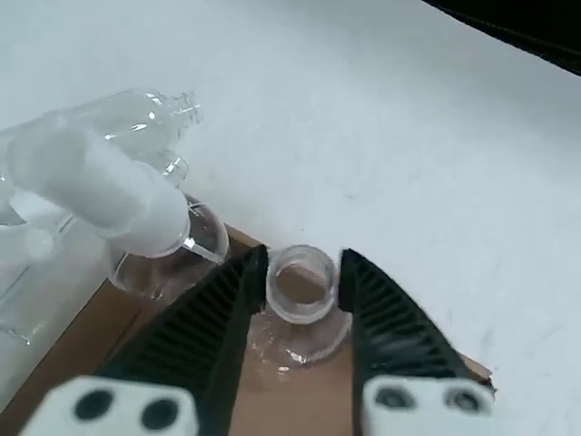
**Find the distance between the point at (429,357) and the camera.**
I'd estimate 3.5 in.

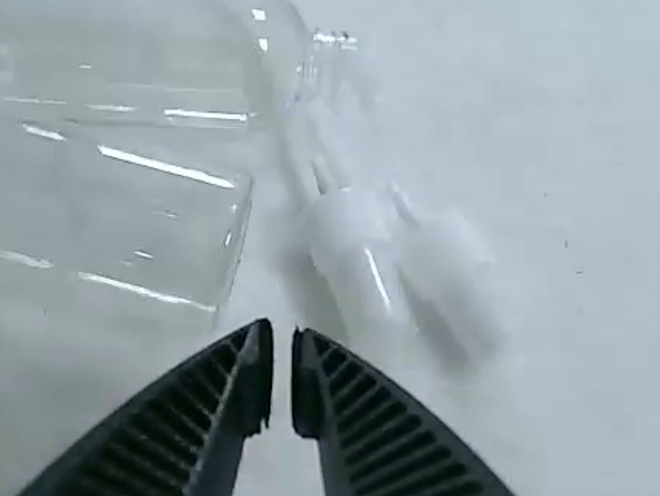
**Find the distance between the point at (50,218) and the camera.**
I'd estimate 7.5 in.

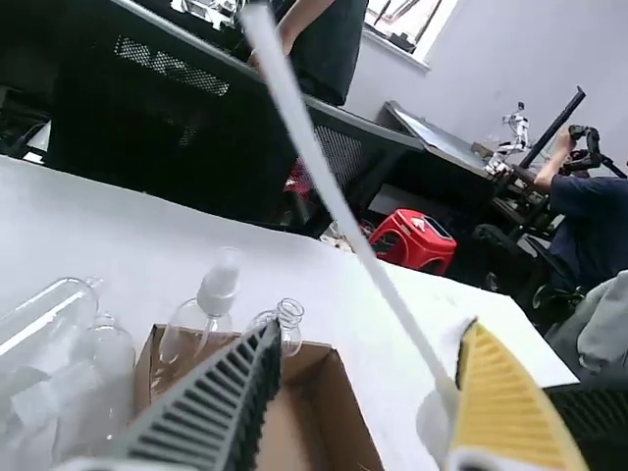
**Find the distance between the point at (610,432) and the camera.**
I'd estimate 4.8 in.

